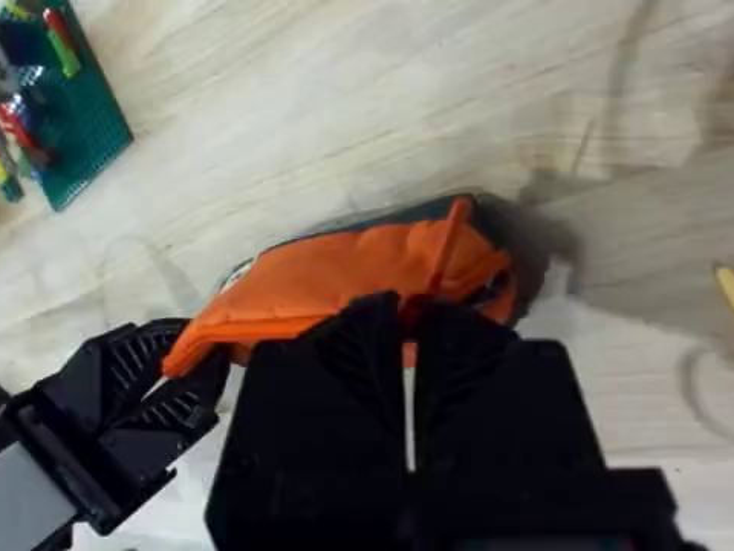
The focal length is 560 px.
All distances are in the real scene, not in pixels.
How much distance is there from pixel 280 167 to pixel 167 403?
0.530 feet

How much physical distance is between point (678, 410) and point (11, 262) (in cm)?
67.6

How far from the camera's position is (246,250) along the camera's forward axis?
0.406 metres

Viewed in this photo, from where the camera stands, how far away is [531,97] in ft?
0.829

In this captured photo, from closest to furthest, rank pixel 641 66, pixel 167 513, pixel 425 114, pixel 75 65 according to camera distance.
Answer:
1. pixel 641 66
2. pixel 425 114
3. pixel 75 65
4. pixel 167 513

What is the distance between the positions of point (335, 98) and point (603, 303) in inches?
7.19

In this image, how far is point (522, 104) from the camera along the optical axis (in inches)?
10.09

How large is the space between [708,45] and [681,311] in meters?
0.112

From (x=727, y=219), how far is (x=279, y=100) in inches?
9.87

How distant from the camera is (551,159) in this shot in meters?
0.256

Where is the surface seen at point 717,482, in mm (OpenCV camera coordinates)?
(166, 99, 256)

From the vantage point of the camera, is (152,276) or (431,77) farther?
(152,276)

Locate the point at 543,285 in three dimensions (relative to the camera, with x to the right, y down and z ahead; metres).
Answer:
(0.089, 0.005, 0.278)

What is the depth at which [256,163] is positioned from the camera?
0.373 metres

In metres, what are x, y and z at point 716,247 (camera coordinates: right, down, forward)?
(0.147, -0.012, 0.226)

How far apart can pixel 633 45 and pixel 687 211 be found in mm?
73

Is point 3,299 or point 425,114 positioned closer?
point 425,114

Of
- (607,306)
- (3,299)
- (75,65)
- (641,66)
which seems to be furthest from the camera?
(3,299)

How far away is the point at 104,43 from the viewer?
42.9cm

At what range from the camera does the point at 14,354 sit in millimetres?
729

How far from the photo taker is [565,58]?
0.783ft

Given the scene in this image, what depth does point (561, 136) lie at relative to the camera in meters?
0.250

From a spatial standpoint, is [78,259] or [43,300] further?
[43,300]
